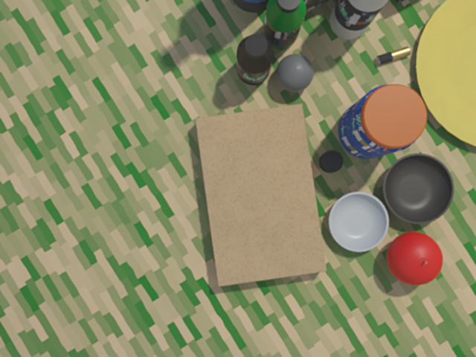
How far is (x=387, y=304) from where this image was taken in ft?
2.469

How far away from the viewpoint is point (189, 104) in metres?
0.764

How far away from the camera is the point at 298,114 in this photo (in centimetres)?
72.6

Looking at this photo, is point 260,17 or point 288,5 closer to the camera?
point 288,5

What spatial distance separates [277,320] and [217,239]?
0.528 ft

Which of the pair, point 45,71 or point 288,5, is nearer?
point 288,5

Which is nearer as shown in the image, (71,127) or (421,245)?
(421,245)

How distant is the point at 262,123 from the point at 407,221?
0.260 m

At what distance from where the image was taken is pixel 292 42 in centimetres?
75.3

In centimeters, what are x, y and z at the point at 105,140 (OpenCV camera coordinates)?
(-20.6, -6.0, 76.2)

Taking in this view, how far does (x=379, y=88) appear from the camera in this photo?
2.033ft

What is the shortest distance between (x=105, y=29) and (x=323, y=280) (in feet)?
1.697

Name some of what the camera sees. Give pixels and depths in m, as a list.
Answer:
- cap (331, 161): 0.739 m
- bowl (358, 222): 0.753 m

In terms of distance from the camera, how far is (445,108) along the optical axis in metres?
0.750

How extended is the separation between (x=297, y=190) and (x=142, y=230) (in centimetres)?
24.6

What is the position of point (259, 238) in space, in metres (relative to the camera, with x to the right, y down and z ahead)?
(0.032, 0.088, 0.720)

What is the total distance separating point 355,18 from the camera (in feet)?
2.242

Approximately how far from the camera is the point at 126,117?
763mm
